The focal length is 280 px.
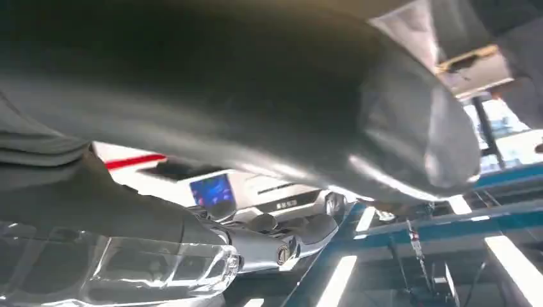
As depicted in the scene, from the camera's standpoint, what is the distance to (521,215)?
125.66 inches
